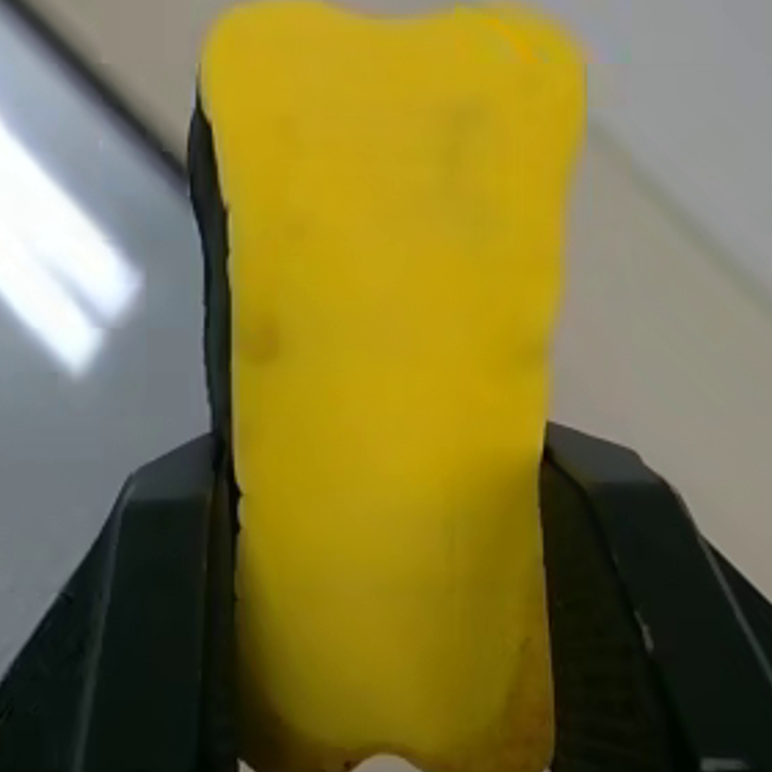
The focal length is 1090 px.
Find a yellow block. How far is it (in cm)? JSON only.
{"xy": [398, 153], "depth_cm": 9.4}
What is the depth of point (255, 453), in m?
0.085
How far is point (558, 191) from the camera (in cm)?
9.6
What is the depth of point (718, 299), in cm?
30.3
